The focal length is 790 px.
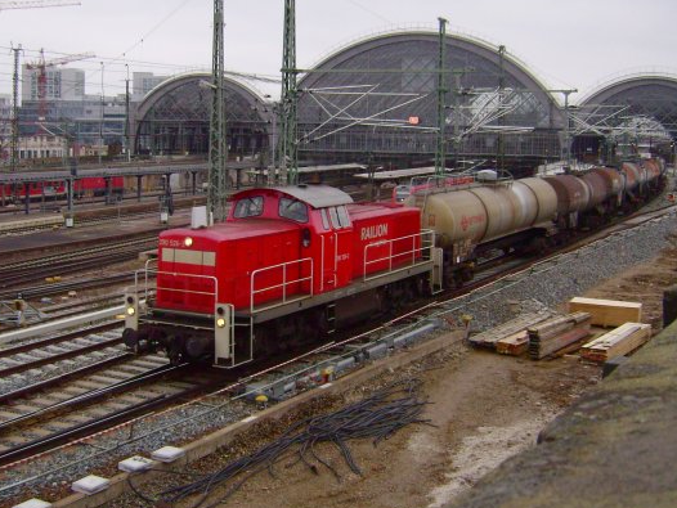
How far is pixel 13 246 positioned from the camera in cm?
3120

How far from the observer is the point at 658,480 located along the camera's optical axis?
3.50 m

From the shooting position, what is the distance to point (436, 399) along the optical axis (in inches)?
555

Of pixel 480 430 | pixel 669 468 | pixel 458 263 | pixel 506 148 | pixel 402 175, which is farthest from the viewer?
pixel 506 148

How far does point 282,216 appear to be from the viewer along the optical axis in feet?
52.6

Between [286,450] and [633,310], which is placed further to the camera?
[633,310]

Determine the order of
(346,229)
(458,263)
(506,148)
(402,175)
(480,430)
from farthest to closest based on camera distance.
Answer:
(506,148), (402,175), (458,263), (346,229), (480,430)

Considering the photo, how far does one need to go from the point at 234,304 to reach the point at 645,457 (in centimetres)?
1099

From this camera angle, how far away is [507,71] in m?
71.4

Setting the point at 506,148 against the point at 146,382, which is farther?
the point at 506,148

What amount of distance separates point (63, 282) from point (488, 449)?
17.1 m

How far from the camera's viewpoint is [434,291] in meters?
21.5

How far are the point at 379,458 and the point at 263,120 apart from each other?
197ft

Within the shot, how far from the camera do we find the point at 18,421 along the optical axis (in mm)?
11812

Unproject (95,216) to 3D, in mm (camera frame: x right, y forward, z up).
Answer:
(-13324, 42830, 2051)

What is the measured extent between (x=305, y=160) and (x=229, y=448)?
66677mm

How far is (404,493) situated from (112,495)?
12.0 ft

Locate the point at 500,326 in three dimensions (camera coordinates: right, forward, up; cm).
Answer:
(377, 1884, -169)

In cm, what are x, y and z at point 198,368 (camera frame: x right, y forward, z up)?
(-266, 1495, -218)

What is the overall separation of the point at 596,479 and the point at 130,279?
75.3ft

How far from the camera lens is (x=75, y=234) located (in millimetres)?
35741

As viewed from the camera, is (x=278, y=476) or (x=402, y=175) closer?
(x=278, y=476)

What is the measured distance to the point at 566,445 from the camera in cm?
407
